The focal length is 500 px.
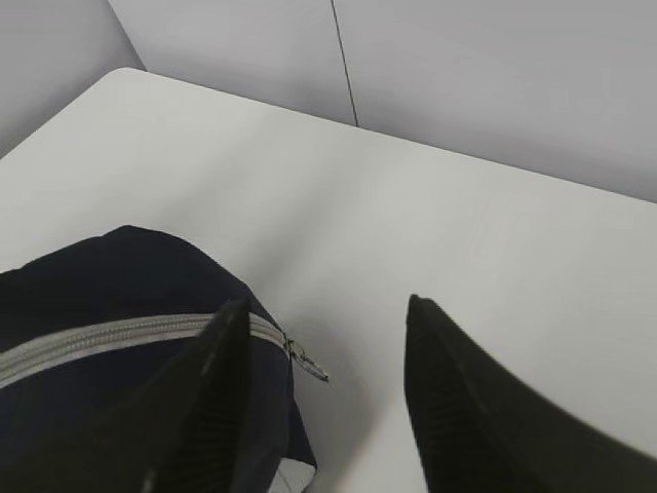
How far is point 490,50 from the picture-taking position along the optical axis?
1.415 feet

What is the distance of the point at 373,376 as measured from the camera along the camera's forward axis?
1.261ft

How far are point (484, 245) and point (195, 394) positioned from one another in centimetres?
39.0

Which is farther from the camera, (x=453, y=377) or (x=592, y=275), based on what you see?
(x=592, y=275)

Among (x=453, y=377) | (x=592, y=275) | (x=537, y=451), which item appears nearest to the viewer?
(x=537, y=451)

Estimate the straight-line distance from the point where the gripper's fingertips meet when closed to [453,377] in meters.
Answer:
0.042

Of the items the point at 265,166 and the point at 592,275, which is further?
the point at 265,166

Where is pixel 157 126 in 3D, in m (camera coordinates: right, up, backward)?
(-0.229, 0.132, -0.668)

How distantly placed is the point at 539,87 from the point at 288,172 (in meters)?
0.261

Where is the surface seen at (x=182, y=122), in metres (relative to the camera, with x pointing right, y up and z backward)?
(-0.194, 0.136, -0.660)

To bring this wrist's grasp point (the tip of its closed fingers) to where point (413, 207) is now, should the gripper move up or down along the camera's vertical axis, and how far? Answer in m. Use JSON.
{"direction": "up", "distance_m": 0.043}

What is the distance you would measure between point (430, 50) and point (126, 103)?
0.460 meters

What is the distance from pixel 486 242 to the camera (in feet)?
1.438

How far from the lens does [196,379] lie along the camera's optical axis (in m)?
0.083

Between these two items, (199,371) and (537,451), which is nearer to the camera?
(537,451)

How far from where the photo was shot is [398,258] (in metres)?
0.448

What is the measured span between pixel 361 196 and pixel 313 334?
6.11 inches

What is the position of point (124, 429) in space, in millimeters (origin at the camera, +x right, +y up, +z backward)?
(-28, -28, -69)

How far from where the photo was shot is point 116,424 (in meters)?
0.071

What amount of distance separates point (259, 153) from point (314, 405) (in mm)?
310

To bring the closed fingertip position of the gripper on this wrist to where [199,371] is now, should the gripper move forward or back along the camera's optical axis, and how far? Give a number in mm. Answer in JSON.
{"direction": "back", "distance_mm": 36}

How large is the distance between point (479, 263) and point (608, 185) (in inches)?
5.92

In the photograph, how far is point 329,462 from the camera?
35.2cm

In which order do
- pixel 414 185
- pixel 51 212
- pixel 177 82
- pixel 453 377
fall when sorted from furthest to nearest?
1. pixel 177 82
2. pixel 51 212
3. pixel 414 185
4. pixel 453 377

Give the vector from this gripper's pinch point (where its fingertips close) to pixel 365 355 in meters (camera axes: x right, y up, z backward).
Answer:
(0.029, -0.076, -0.275)

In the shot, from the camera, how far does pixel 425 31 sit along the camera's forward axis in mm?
454

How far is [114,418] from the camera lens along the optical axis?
7.2 centimetres
